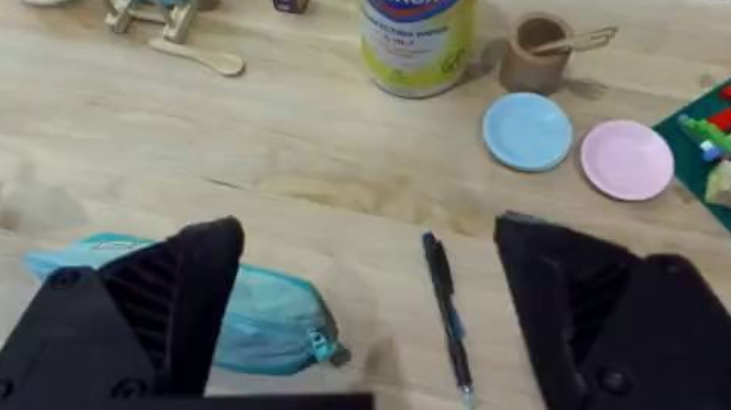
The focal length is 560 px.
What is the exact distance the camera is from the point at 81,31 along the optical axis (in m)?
0.609

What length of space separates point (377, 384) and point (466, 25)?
30.6cm

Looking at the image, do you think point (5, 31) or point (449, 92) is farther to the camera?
point (5, 31)

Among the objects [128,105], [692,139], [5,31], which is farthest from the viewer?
[5,31]

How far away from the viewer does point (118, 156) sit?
21.43 inches

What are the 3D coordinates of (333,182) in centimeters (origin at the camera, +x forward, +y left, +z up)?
(51.8, 3.0, 2.1)

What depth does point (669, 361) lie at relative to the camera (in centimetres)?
11.4

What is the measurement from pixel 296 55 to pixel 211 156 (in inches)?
5.47

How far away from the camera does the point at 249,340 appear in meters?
0.400

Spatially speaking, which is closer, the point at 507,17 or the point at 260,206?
the point at 260,206

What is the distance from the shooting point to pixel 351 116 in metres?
0.543

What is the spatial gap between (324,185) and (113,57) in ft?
0.920

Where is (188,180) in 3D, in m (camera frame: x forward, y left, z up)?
(0.529, 0.168, 0.023)

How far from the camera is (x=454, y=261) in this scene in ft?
1.577

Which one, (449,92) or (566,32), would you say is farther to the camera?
(449,92)

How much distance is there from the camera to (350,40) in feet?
1.900

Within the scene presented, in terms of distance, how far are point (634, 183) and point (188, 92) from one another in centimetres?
43.4

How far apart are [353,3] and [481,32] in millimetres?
141

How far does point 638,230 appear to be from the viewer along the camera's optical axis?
0.478 m

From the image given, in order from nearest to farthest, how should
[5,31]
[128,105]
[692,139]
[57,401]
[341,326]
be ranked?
[57,401], [341,326], [692,139], [128,105], [5,31]

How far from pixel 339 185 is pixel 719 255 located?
0.328 metres

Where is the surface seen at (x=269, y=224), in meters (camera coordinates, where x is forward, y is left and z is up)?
(0.506, 0.087, -0.018)

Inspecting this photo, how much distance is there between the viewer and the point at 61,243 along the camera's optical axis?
513 millimetres
